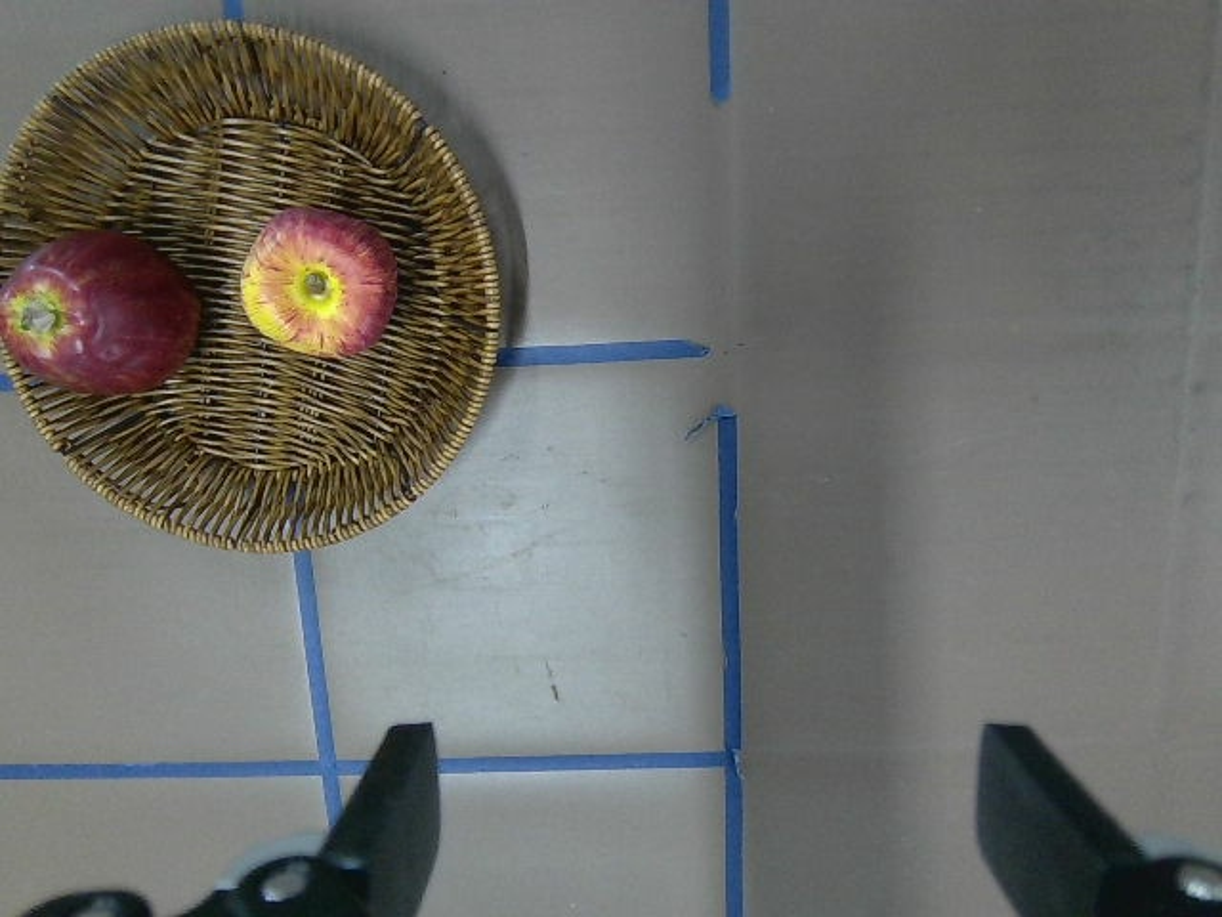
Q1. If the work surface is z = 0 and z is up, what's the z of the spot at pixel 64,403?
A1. 0.027 m

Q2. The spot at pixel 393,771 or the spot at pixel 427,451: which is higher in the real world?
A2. the spot at pixel 393,771

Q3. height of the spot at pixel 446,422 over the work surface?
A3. 0.027 m

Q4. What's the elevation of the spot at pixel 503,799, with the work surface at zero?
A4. 0.000 m

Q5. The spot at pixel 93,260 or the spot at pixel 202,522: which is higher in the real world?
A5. the spot at pixel 93,260

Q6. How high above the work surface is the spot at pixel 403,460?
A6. 0.022 m

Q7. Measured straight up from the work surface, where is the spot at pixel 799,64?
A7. 0.000 m

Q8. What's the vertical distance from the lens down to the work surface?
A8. 0.470 m

